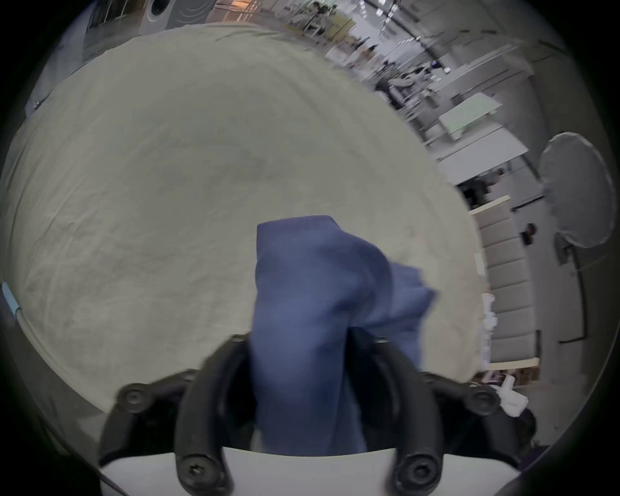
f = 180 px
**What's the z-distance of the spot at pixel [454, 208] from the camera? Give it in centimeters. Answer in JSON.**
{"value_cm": 70}

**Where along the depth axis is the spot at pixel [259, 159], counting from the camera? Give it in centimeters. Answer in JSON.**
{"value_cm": 18}

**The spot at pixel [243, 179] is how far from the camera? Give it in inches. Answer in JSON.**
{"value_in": 7}

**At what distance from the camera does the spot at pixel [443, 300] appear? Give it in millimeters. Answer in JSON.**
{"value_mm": 342}

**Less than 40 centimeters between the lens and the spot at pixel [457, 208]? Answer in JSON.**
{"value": false}

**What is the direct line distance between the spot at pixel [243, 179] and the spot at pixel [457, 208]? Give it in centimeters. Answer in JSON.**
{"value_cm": 104}

